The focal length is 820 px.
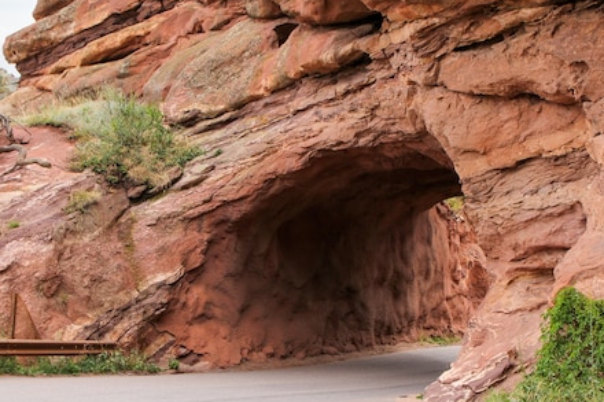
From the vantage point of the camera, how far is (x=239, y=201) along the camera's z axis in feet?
58.8

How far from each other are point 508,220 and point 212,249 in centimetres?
712

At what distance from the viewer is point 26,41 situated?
94.0 feet

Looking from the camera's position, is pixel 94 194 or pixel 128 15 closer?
pixel 94 194

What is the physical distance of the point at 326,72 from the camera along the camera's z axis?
57.8 feet

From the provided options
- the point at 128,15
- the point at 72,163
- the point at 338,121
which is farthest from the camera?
the point at 128,15

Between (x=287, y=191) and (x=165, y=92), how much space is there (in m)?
5.59

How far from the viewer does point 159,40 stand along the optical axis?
24.4 metres

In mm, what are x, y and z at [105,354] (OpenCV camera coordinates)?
(-3880, 3030, 16127)

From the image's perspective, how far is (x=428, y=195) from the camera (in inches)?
919

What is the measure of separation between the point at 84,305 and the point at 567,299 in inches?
399

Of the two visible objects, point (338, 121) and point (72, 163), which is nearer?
point (338, 121)

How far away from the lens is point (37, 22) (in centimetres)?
2860

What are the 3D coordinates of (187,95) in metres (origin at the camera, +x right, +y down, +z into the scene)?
(-2.87, -2.65, 20.68)

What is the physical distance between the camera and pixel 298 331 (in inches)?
828

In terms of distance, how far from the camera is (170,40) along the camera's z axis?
24053 millimetres

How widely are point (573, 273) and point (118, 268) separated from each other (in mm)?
9865

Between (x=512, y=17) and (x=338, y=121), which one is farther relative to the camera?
(x=338, y=121)

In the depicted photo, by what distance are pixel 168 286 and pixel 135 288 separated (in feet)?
2.26

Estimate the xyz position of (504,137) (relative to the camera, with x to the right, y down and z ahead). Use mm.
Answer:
(3514, -1095, 14172)

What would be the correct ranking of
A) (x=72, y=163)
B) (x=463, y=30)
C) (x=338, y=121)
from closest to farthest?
(x=463, y=30) → (x=338, y=121) → (x=72, y=163)

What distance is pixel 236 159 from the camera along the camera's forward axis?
18.2m

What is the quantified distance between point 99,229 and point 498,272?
8.69 m
